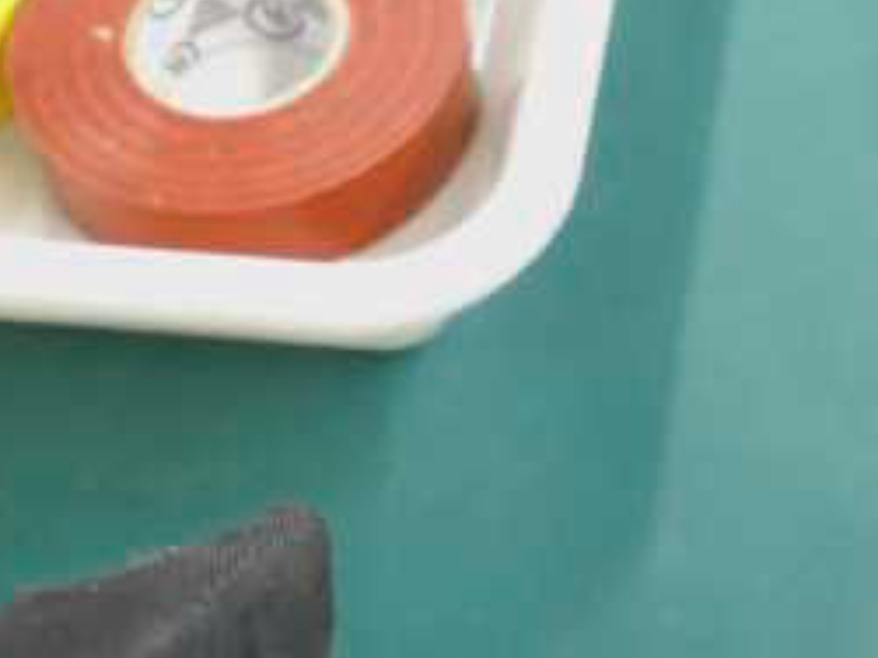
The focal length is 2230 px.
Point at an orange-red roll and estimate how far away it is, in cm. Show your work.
Position in the image: (239, 68)
Opposite edges: (8, 64), (470, 64)
Size in pixels = 470 - 8 = 462 px
True size ≈ 7.5 cm
Depth = focal length × true size / size in pixels = 2230 × 7.5 / 462 = 36.2 cm
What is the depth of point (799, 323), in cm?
34.8
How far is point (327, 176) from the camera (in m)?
0.344
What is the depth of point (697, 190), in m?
0.364
